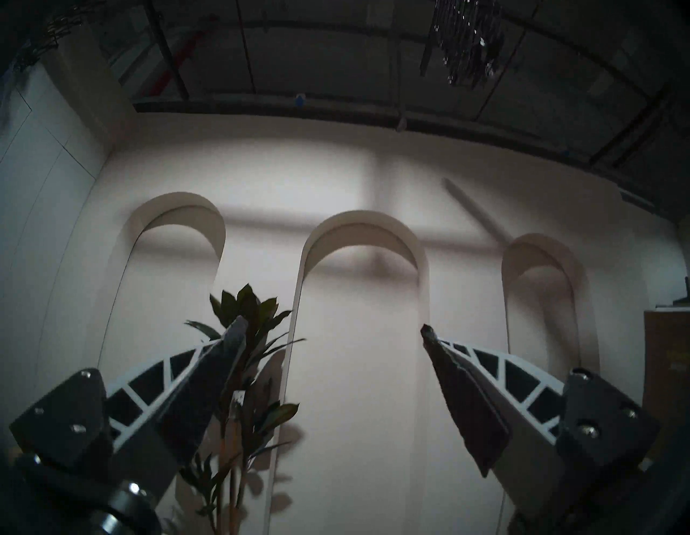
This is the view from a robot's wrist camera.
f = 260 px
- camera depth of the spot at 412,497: 1.3 m
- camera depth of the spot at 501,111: 3.5 m
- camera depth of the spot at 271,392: 1.3 m
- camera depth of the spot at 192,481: 0.9 m
